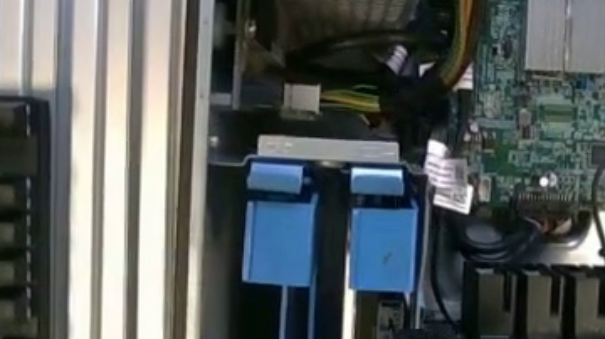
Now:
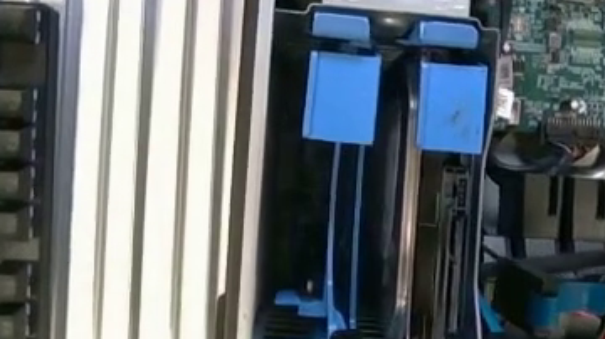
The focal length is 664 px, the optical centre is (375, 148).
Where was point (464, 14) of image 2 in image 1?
[394, 159]
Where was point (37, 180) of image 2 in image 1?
[33, 263]
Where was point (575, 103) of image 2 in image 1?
[545, 179]
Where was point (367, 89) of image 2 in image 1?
[302, 236]
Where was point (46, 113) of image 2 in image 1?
[40, 200]
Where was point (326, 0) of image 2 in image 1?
[262, 152]
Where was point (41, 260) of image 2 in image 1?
[39, 338]
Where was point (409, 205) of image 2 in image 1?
[347, 336]
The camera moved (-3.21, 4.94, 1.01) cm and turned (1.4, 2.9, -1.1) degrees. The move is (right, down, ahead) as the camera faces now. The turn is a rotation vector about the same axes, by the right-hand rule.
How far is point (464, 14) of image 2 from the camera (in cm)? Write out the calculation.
Match in image 1: (394, 159)
Lens distortion: small
Without the rotation = (394, 159) rotated by (-1.4, -2.9, 1.1) degrees = (360, 175)
Disparity in y = 175 − 14 = 161 px
Pixels from centre = 175 − 148 = 27 px
Depth = (focal length × move down − pixels from centre × move ahead) ÷ disparity = (664 × 4.94 − 27 × 1.01) ÷ 161 = (3280.16 − 27.27) ÷ 161 = 3252.89 ÷ 161 = 20.2 cm
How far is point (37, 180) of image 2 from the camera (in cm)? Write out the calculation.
Match in image 1: (33, 263)
Lens distortion: small
Without the rotation = (33, 263) rotated by (-1.4, -2.9, 1.1) degrees = (-15, 276)
Disparity in y = 276 − 180 = 96 px
Pixels from centre = 276 − 148 = 128 px
Depth = (focal length × move down − pixels from centre × move ahead) ÷ disparity = (664 × 4.94 − 128 × 1.01) ÷ 96 = (3280.16 − 129.28) ÷ 96 = 3150.88 ÷ 96 = 32.8 cm
